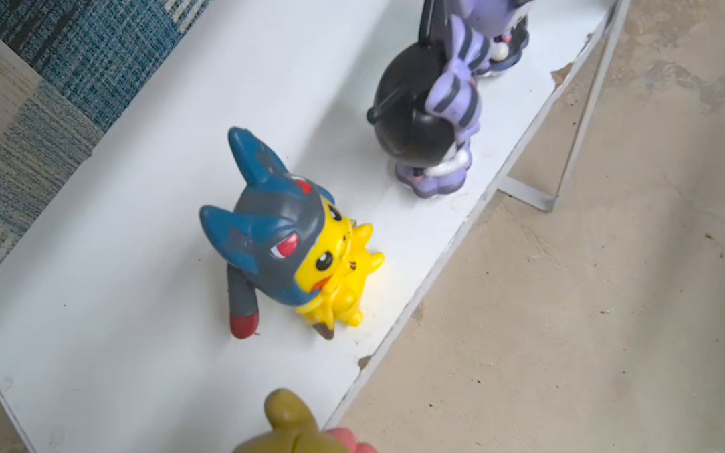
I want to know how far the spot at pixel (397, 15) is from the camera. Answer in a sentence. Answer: From the lens, the spot at pixel (397, 15) is about 22.9 centimetres away.
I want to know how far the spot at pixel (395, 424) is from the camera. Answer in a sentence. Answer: From the lens, the spot at pixel (395, 424) is about 30.4 centimetres away.
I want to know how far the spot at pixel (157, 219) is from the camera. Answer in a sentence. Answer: From the lens, the spot at pixel (157, 219) is about 21.0 centimetres away.
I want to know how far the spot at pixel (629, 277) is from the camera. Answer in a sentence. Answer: From the lens, the spot at pixel (629, 277) is about 31.7 centimetres away.
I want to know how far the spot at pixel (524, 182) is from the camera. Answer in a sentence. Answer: From the lens, the spot at pixel (524, 182) is about 36.0 centimetres away.
